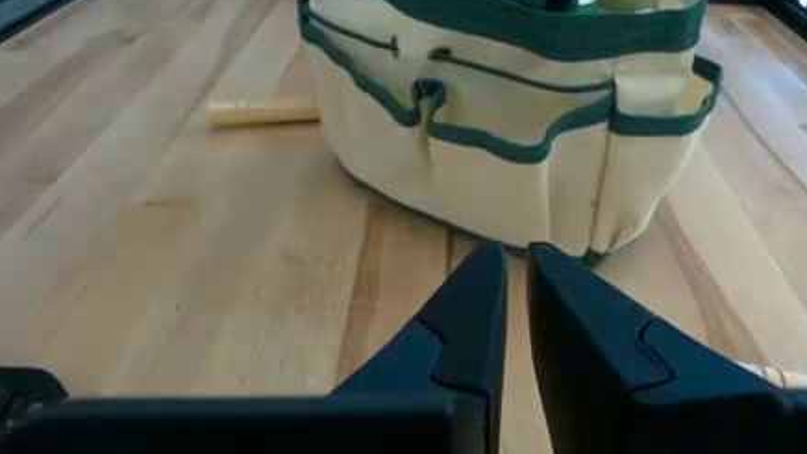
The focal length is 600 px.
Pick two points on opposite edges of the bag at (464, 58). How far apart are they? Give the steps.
True size ≈ 18.5 cm
Endpoints: (300, 5), (696, 134)
Size in pixels = sqrt((696 - 300)^2 + (134 - 5)^2) = 416 px
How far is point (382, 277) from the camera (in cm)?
28.7
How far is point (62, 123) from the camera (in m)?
0.382
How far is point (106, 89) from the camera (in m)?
0.423
